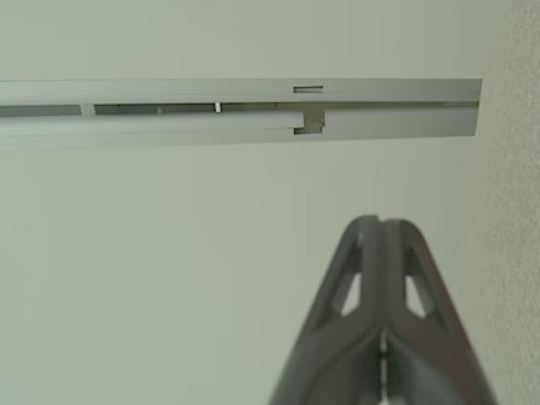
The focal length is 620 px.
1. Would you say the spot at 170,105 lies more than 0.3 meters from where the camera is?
yep
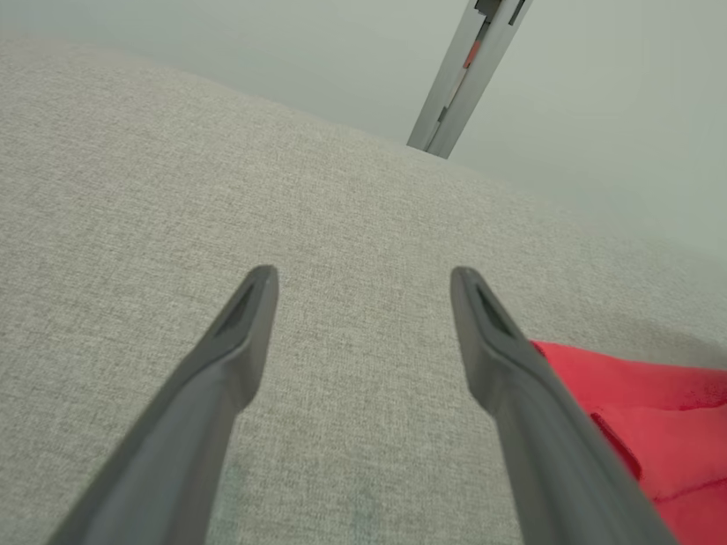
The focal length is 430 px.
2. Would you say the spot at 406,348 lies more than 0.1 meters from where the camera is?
yep
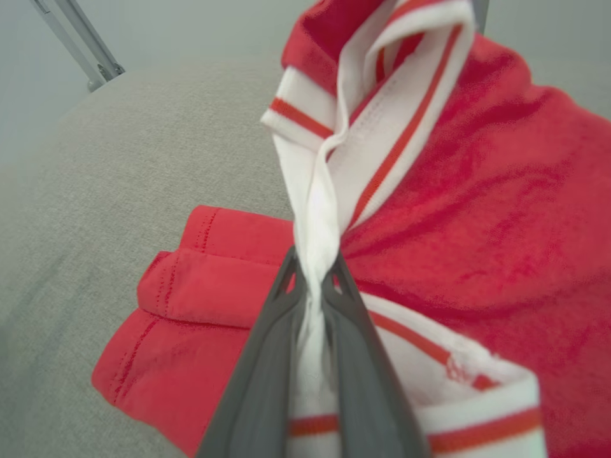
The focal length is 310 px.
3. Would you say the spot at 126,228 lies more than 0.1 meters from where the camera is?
yep
